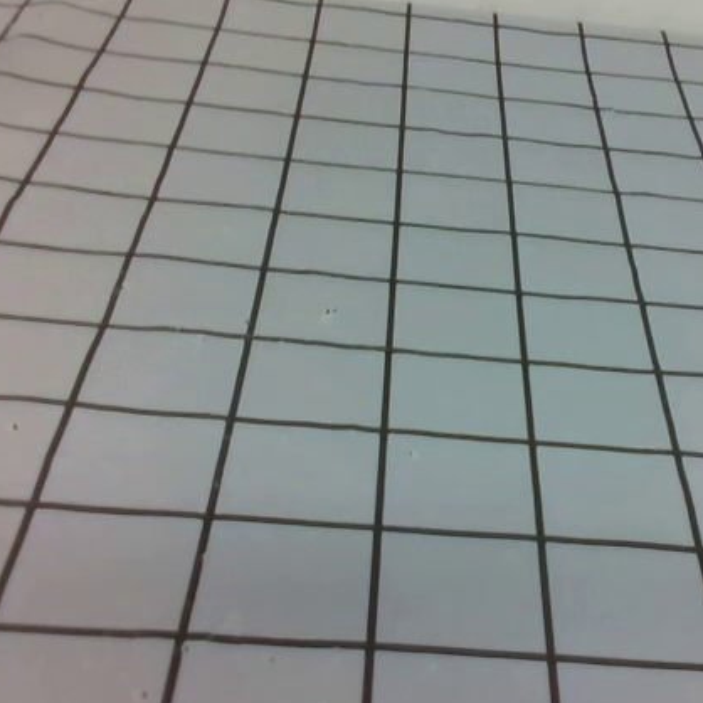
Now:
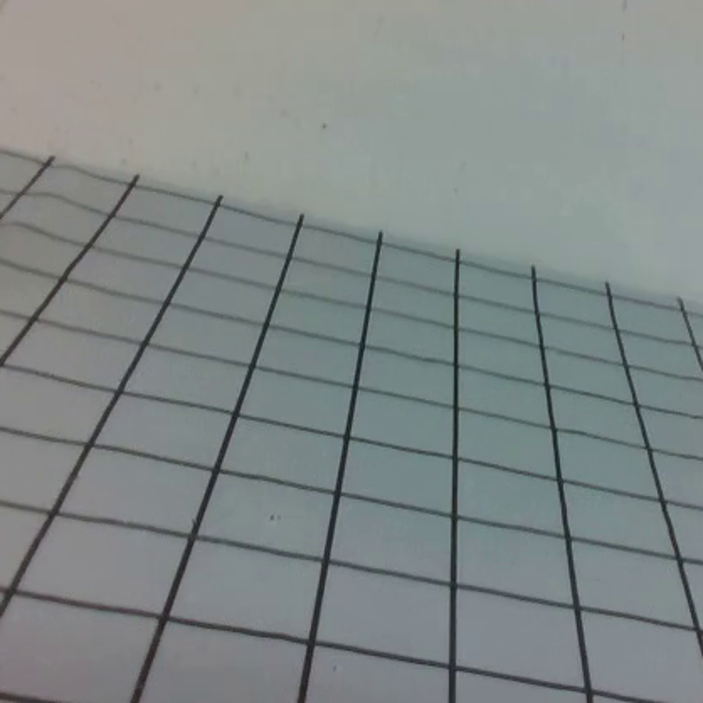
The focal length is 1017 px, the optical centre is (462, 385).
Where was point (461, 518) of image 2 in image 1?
[526, 294]
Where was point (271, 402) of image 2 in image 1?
[312, 195]
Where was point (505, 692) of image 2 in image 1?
[587, 460]
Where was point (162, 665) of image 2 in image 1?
[233, 462]
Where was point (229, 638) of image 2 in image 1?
[298, 431]
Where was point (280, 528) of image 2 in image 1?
[336, 321]
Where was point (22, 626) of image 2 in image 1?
[87, 437]
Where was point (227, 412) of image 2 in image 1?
[268, 210]
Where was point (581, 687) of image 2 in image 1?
[667, 448]
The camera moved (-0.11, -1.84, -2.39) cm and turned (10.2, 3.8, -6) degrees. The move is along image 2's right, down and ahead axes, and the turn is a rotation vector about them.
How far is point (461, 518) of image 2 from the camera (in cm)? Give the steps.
Match in image 1: (526, 294)
Lens distortion: small
Corrected for the turn = (526, 294) rotated by (-10.2, -3.8, 6) degrees = (458, 479)
Shift in y = 479 - 518 = -39 px
Pixels from centre = 479 - 385 = 94 px
Depth = (focal length * move down - pixels from centre * move ahead) / shift = (1017 * (-1.84) - 94 * (-2.39)) / (-39) = (-1871.28 - (-224.66)) / (-39) = -1646.62 / (-39) = 42.2 cm
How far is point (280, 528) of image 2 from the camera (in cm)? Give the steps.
Match in image 1: (336, 321)
Lens distortion: small
Corrected for the turn = (336, 321) rotated by (-10.2, -3.8, 6) degrees = (264, 486)
Shift in y = 486 - 528 = -42 px
Pixels from centre = 486 - 385 = 101 px
Depth = (focal length * move down - pixels from centre * move ahead) / shift = (1017 * (-1.84) - 101 * (-2.39)) / (-42) = (-1871.28 - (-241.39)) / (-42) = -1629.89 / (-42) = 38.8 cm
